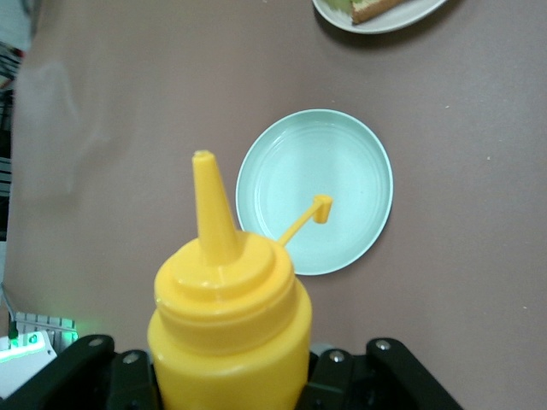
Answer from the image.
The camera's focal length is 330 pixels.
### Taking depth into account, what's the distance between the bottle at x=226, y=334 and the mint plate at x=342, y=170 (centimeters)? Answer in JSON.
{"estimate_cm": 33.8}

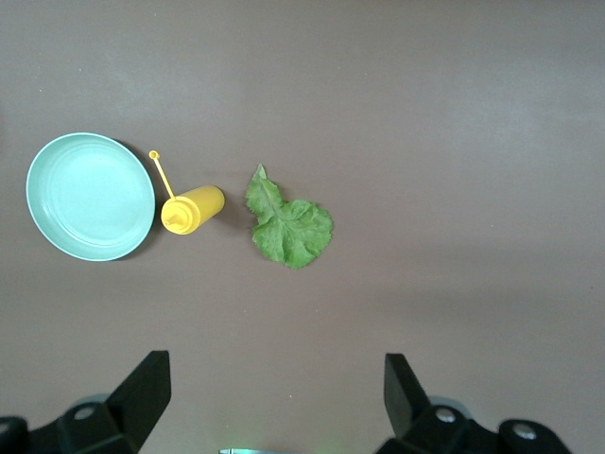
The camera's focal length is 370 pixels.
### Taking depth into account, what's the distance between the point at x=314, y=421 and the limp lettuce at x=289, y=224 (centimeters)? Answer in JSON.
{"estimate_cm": 36.6}

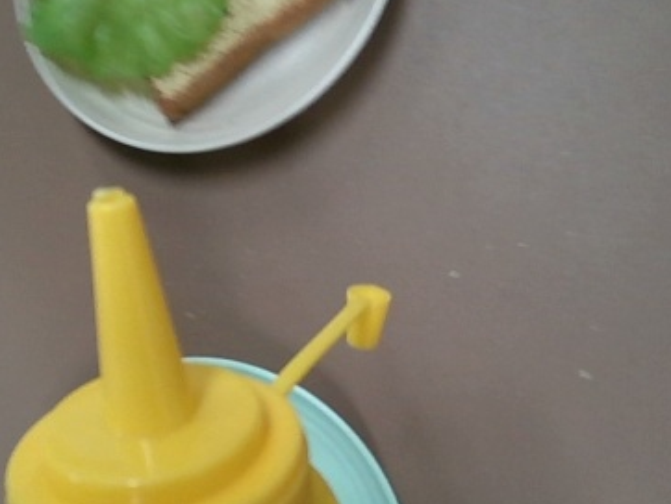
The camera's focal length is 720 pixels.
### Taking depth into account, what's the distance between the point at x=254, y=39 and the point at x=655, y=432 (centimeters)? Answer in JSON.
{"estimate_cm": 24.8}

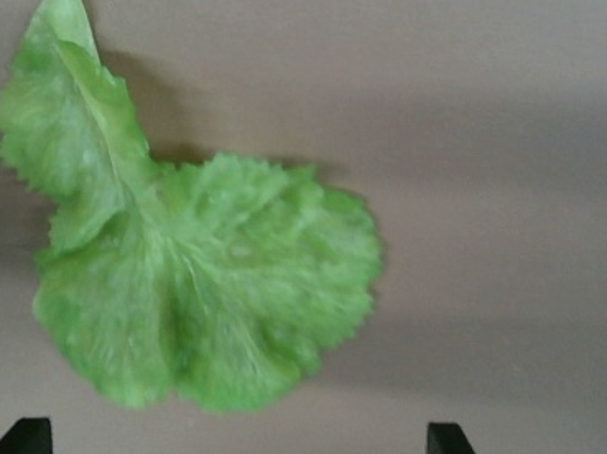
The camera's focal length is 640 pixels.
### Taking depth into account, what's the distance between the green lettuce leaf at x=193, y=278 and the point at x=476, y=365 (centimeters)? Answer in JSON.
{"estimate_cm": 11.6}

